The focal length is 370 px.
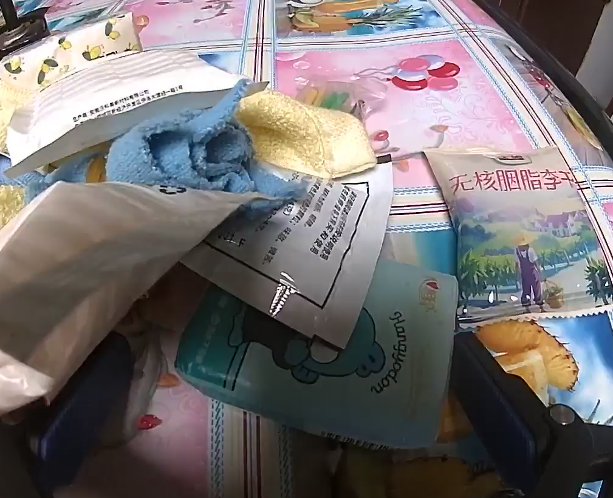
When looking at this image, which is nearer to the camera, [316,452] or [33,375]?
[33,375]

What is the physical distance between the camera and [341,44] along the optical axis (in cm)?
22.0

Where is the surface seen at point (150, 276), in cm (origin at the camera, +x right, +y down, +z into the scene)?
(-3.6, 0.7, 8.2)

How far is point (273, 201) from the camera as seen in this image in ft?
0.35

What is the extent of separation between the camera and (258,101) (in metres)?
0.13

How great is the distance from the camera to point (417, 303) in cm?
10.4

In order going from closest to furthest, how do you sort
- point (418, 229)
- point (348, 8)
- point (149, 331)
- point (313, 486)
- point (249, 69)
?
point (313, 486) < point (149, 331) < point (418, 229) < point (249, 69) < point (348, 8)

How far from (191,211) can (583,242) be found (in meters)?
0.14

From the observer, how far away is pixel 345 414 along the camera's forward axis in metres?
0.09

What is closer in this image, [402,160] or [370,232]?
[370,232]

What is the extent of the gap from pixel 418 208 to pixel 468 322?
0.172 ft

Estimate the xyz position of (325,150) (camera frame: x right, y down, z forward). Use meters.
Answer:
(0.007, -0.035, 0.132)

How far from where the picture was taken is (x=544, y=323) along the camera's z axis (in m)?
0.11

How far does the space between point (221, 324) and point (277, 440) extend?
0.126ft

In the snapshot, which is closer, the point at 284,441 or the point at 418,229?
the point at 284,441

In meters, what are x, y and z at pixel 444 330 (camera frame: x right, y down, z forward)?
(0.039, 0.023, 0.099)

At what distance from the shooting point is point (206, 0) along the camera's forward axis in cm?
27.3

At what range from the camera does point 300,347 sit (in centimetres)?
9.5

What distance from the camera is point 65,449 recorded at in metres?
0.06

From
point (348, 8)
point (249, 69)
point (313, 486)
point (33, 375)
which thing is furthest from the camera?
point (348, 8)

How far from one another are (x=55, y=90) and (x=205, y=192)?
0.08 metres

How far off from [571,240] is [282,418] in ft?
0.39

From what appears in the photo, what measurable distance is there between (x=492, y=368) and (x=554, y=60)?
0.900ft
